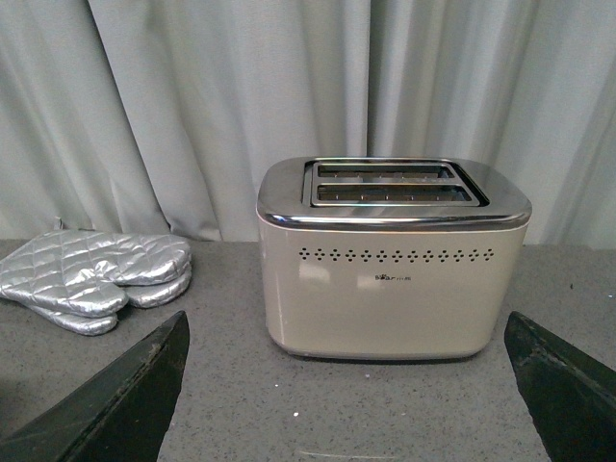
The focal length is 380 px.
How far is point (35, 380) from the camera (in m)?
0.393
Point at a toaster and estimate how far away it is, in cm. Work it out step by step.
Pixel: (390, 254)
Opposite edges: (261, 258), (515, 258)
Size in pixels = 515 − 261 = 254 px
Physical size ≈ 22.9 cm
Distance = focal length × physical size / size in pixels = 380 × 22.9 / 254 = 34.3 cm
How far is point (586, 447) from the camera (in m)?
0.075
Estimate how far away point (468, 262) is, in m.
0.335
